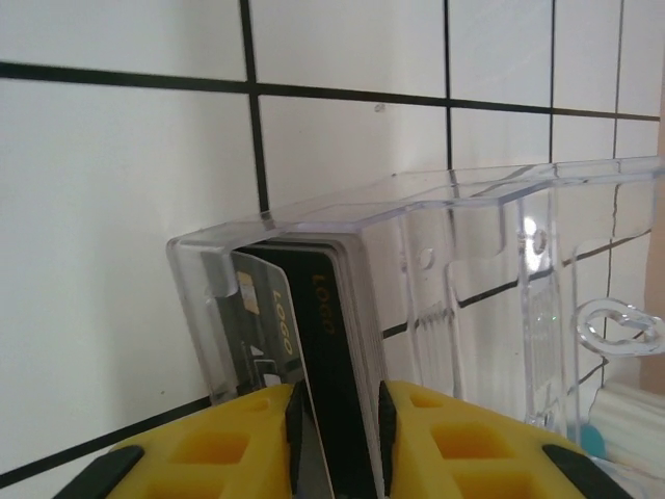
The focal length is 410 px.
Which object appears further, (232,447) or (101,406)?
(101,406)

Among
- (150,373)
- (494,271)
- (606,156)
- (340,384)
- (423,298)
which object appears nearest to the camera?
(340,384)

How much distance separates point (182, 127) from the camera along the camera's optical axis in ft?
0.396

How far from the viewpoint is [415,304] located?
0.190 metres

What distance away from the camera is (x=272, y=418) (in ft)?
0.240

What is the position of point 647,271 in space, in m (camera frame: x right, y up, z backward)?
(0.297, -0.017, -0.382)

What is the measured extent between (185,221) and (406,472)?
92mm

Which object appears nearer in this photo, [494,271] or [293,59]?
[293,59]

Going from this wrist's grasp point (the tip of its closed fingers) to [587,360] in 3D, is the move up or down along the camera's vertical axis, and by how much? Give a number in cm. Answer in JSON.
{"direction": "down", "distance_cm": 4.9}

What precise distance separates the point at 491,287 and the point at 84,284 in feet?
0.642

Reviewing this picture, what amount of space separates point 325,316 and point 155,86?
8.1 cm

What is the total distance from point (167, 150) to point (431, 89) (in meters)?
0.120

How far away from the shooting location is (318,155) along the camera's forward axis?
15.0cm

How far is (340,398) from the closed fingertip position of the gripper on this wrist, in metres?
0.004

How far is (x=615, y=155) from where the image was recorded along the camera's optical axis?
31.2 centimetres

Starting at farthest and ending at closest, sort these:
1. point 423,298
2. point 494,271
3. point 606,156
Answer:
1. point 606,156
2. point 494,271
3. point 423,298

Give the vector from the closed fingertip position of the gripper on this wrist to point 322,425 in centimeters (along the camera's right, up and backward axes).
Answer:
(-0.4, -0.8, -0.9)

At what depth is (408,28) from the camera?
171 millimetres

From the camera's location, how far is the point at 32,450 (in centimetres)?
10.6

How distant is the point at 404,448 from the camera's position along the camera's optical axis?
6.8cm

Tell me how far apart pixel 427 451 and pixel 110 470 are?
0.153 ft

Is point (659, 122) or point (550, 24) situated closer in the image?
point (550, 24)

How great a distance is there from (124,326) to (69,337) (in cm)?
1.4

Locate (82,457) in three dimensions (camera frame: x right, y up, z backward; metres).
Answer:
(-0.070, -0.057, -0.114)

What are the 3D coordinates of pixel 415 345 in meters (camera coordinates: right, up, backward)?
(0.039, -0.043, -0.194)

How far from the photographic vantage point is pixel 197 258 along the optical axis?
121mm

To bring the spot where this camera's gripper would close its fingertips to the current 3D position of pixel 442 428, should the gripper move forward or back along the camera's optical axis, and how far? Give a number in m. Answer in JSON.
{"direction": "back", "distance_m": 0.024}
